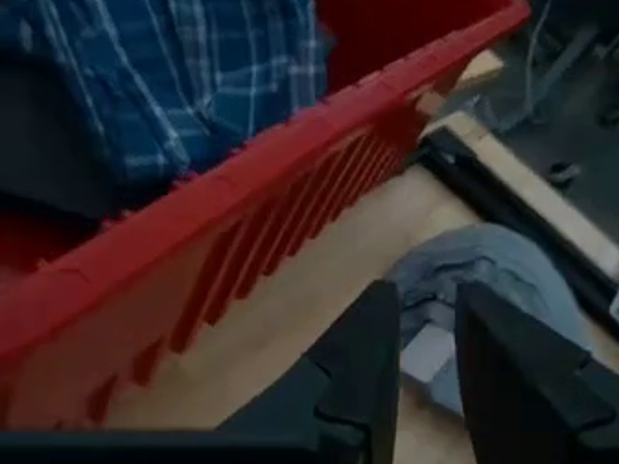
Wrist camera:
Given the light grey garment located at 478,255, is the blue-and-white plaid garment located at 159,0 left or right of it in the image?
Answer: Left
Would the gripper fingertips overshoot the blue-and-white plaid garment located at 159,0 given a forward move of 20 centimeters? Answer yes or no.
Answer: No
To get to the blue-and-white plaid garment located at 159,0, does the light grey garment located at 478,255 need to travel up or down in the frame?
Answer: Up
